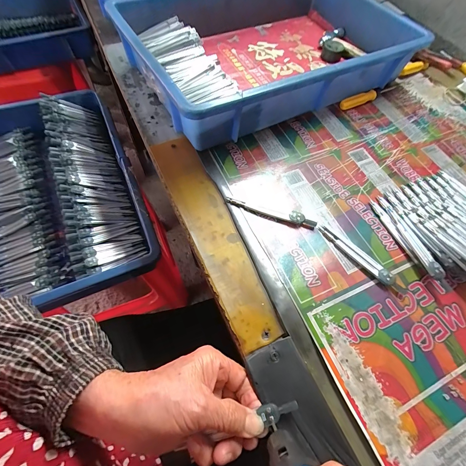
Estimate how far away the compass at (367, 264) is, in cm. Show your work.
Edges: (317, 225), (406, 292)
Actual size parallel to the image plane ≈ 12.7 cm
Size in the image = √((406 − 317)² + (292 − 225)²) = 111 px
Focal length ≈ 260 px
Distance = focal length × actual size ÷ size in the image = 260 × 12.7 ÷ 111 = 29.7 cm
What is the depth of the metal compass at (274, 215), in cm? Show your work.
Edges: (226, 202), (317, 224)
Actual size parallel to the image plane ≈ 11.4 cm
Size in the image = √((317 − 226)² + (224 − 202)²) = 94 px
Distance = focal length × actual size ÷ size in the image = 260 × 11.4 ÷ 94 = 31.5 cm
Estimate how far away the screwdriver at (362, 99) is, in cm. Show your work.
Edges: (338, 107), (380, 92)
Actual size parallel to the image plane ≈ 7.4 cm
Size in the image = √((380 − 338)² + (107 − 92)²) = 45 px
Distance = focal length × actual size ÷ size in the image = 260 × 7.4 ÷ 45 = 42.8 cm
